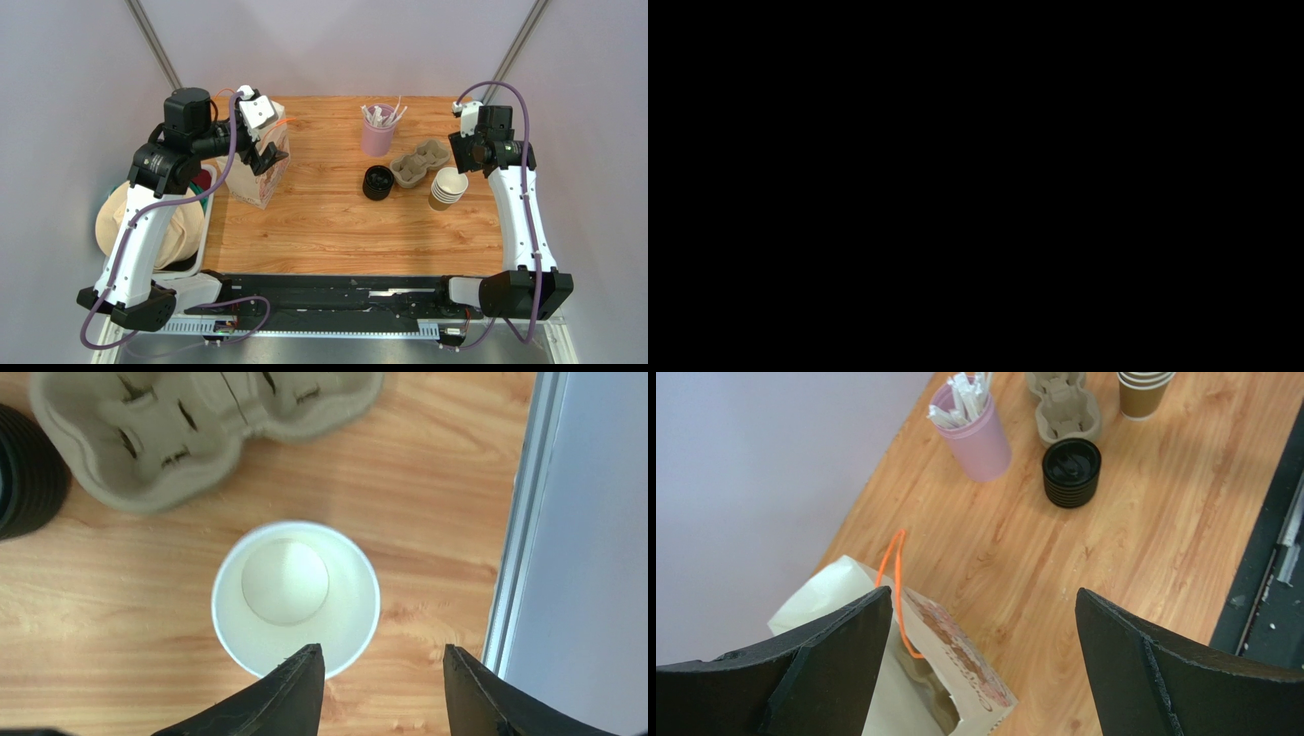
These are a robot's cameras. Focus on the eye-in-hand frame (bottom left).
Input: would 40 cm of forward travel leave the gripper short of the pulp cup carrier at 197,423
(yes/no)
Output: no
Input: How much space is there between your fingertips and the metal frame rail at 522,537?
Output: 35.5 cm
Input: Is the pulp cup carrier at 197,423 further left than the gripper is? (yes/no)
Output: yes
